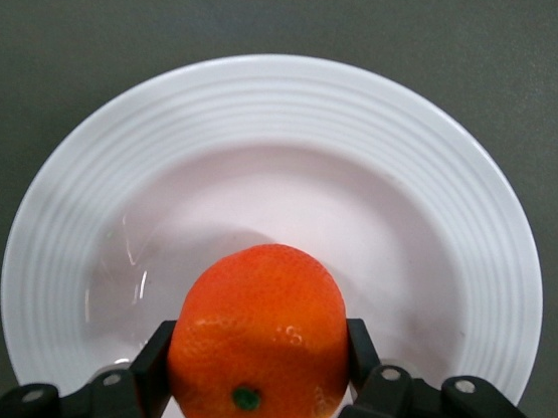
Operator: More than 13 inches between the camera and the plate at (445, 192)? Write 1 for yes and 0 for no.
Robot: 0
Operator: Pixel (28, 55) or pixel (334, 314), farther from camera? Reply in plain English.
Robot: Of pixel (28, 55) and pixel (334, 314), the more remote from the camera is pixel (28, 55).
Operator: is pixel (217, 153) behind pixel (267, 349) depth-wise
Write 1 for yes and 0 for no.
Robot: 1
Operator: Given pixel (555, 170) and pixel (338, 108), return the one farther from the camera. Reply in plain English.
Robot: Between pixel (338, 108) and pixel (555, 170), the one that lies farther from the camera is pixel (555, 170).
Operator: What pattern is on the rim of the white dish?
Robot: The rim has raised concentric rings running around it.
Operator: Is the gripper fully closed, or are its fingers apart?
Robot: The gripper's fingers are apart, with an object between them.
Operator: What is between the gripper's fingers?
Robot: an orange citrus fruit
